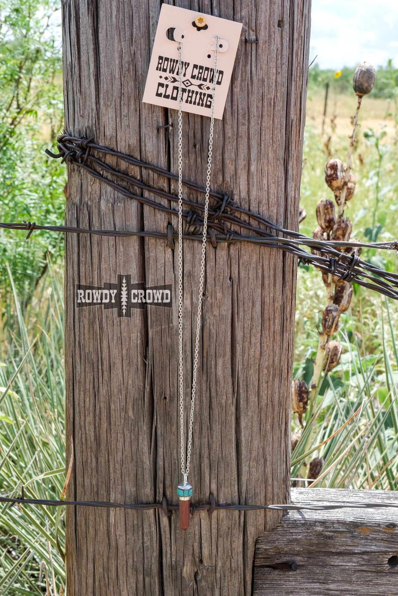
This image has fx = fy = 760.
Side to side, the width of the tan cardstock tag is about 66 mm.
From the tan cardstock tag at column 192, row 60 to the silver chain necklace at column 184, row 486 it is 351 mm.
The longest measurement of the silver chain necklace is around 410 mm.
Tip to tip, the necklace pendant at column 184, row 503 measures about 46 mm.
